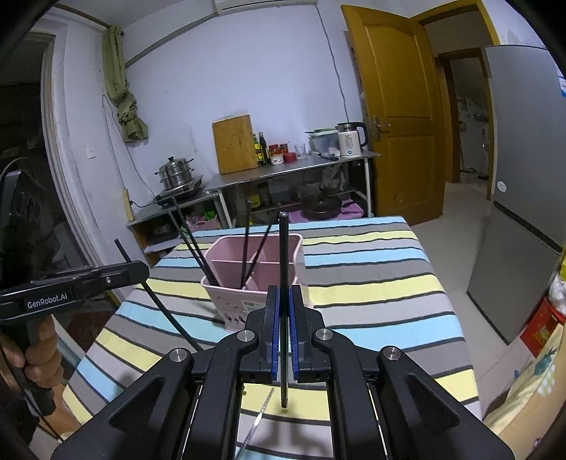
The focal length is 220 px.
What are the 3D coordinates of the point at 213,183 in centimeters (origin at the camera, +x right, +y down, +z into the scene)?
(-47.4, -37.6, 144.1)

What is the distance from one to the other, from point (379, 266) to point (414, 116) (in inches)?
63.05

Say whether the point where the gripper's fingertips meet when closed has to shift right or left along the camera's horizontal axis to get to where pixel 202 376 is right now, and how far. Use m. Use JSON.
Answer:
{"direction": "left", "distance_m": 0.029}

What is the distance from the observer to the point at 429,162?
4.904ft

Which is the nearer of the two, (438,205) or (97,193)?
(97,193)

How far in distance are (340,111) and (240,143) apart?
881 mm

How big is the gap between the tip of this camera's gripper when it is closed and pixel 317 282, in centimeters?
30.3

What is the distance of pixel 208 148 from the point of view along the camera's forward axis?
1600 mm

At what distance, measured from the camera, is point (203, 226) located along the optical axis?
4.590ft

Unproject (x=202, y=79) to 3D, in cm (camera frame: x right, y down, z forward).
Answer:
(-63.5, -127.2, 132.1)

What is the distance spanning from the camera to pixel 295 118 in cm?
156.9

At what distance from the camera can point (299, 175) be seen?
5.696 ft

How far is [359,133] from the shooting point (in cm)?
127.7

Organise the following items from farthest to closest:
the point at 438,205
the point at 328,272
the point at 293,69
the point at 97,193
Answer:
the point at 438,205 → the point at 293,69 → the point at 97,193 → the point at 328,272

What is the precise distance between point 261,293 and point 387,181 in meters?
1.605

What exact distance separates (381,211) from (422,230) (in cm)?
47.3

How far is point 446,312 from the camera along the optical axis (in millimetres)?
258

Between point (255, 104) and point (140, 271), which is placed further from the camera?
point (255, 104)

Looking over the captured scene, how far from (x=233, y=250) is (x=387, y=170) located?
1.524 meters

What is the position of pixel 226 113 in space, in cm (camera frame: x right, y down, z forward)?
(-43.8, -98.5, 149.3)

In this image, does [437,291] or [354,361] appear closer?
[354,361]

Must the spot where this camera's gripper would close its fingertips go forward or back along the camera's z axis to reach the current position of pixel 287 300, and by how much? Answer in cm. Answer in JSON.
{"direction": "back", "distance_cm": 2.1}

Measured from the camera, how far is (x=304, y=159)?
5.094ft

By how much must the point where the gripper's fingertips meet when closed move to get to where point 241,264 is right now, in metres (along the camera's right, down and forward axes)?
(-0.061, 0.003, 0.193)

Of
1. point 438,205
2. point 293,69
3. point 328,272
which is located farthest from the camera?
point 438,205

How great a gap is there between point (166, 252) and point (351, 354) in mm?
1805

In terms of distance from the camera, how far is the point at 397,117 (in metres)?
1.295
